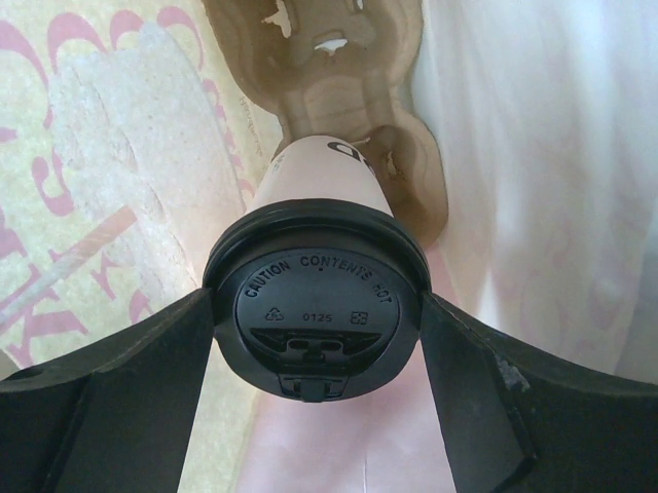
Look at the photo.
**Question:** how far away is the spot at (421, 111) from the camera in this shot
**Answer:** roughly 9.2 inches

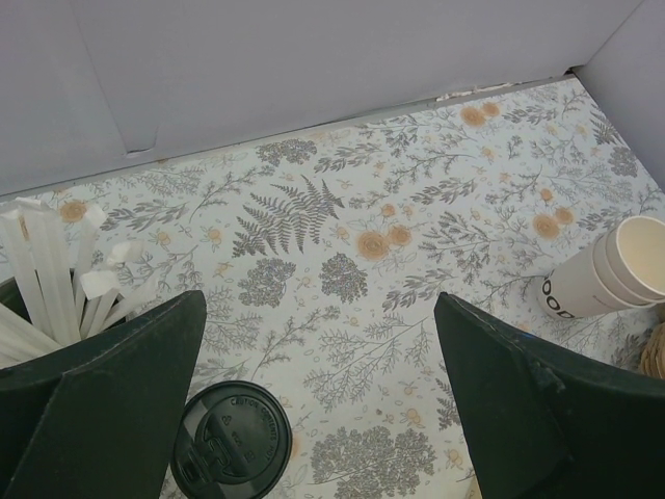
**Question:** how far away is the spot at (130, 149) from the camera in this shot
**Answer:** roughly 19.5 inches

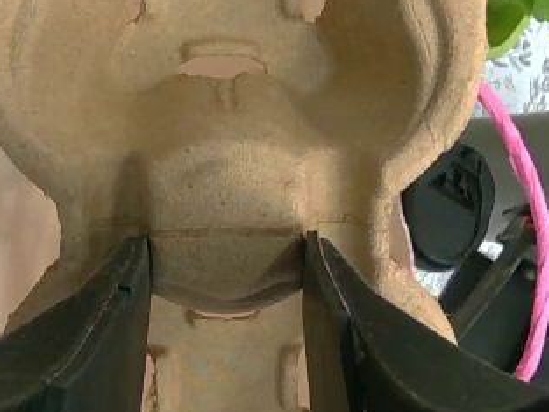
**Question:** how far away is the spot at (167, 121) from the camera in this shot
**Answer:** roughly 6.1 inches

